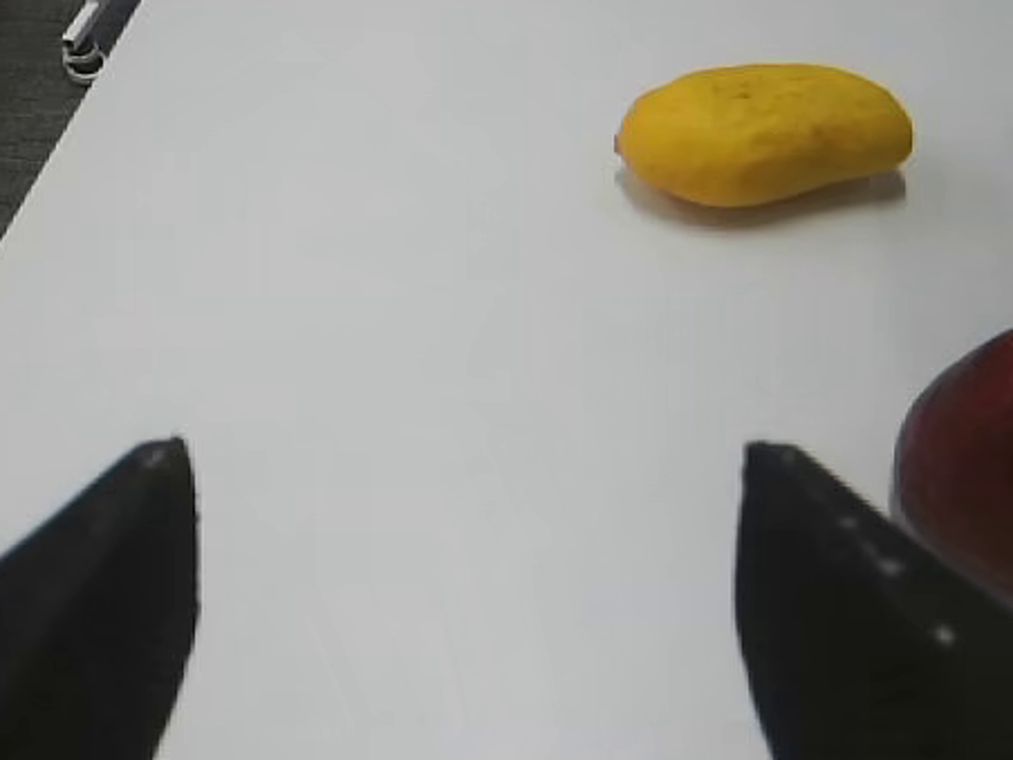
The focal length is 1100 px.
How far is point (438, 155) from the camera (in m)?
0.517
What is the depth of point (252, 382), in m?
0.435
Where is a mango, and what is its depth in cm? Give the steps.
Location: (767, 135)
Endpoints: (617, 151), (911, 118)
Span in the image = √((911 - 617)² + (151 - 118)²) = 296 px
Physical span ≈ 12.1 cm
Distance = focal length · physical span / span in the image = 1100 · 12.1 / 296 = 45.0 cm
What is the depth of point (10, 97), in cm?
165.4
